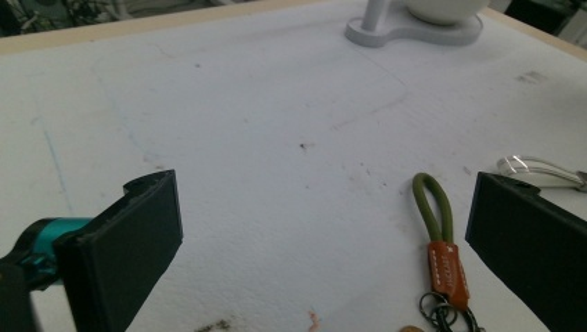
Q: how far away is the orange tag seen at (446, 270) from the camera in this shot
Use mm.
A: around 183 mm
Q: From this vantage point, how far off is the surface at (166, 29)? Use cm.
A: around 36.7 cm
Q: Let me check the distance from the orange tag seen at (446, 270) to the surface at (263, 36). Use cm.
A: around 33.1 cm
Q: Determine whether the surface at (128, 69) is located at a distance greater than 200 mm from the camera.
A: yes
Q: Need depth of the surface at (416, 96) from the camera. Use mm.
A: around 333 mm
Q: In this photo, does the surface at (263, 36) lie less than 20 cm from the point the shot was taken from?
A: no
